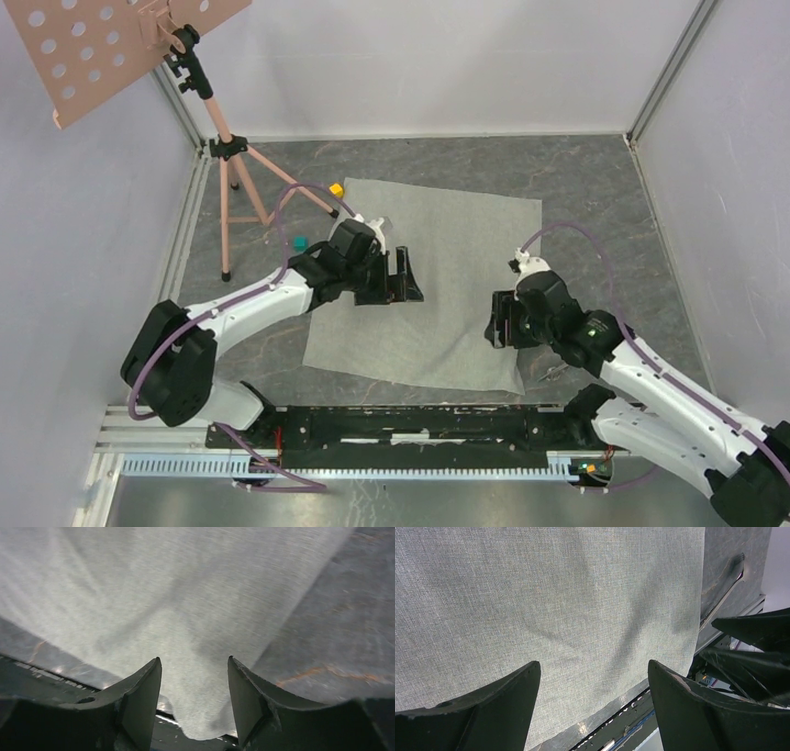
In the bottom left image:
Input: What is the forward (approach-axis) distance from the jaw tips to the napkin at (195, 597)?
A. 9.0 centimeters B. 14.2 centimeters
Output: A.
Input: How big is the sideways gap from the hand to the napkin at (195, 597), and which way (cm)?
Output: right by 0.1 centimeters
